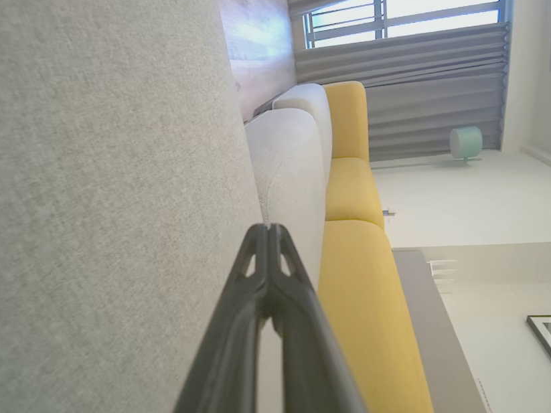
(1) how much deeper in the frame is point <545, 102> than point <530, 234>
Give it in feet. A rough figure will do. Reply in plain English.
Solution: by 4 ft
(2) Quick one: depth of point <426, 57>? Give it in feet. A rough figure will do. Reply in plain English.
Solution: Roughly 11 ft from the viewpoint.
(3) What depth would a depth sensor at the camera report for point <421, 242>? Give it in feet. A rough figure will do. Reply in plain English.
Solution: It's about 7 ft away.
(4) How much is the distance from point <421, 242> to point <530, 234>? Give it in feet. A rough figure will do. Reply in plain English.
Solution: I'd say 2 ft.
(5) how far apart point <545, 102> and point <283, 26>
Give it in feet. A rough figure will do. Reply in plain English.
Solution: Roughly 8 ft.
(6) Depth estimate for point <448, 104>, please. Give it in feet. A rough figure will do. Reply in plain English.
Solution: It's 11 ft away.
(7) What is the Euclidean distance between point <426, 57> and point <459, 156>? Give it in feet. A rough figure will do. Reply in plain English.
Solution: I get 4 ft.
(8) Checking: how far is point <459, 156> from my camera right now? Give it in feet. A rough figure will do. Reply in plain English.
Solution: Around 10 ft.
